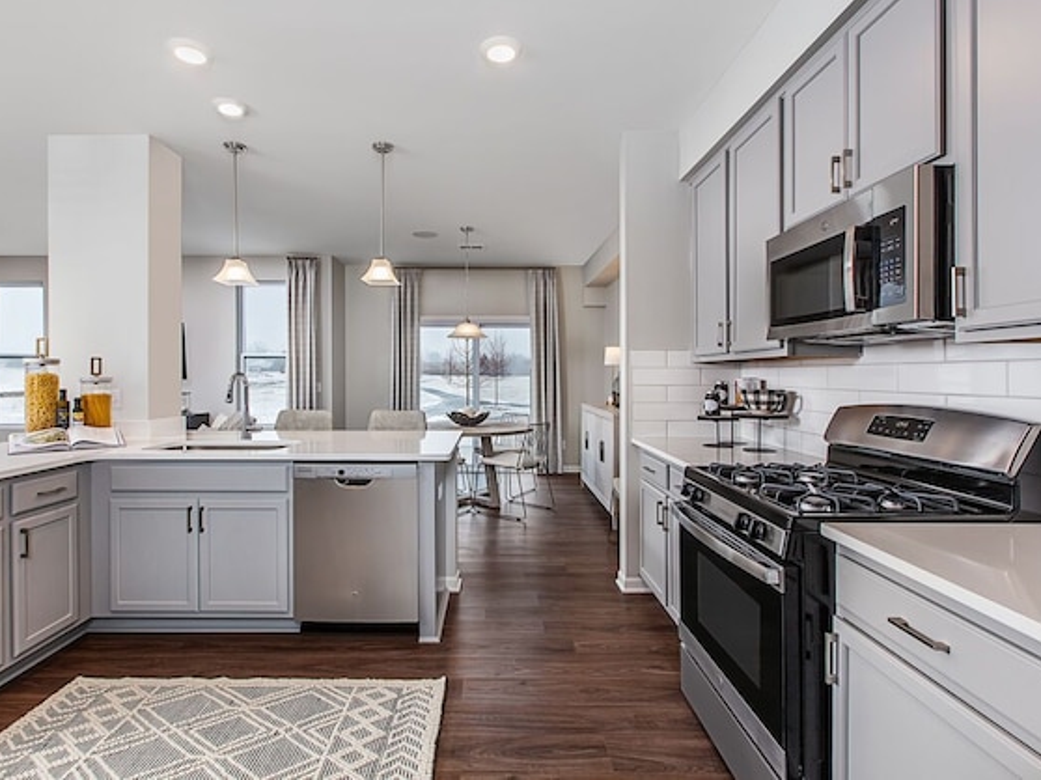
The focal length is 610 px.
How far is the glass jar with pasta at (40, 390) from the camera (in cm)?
295.5
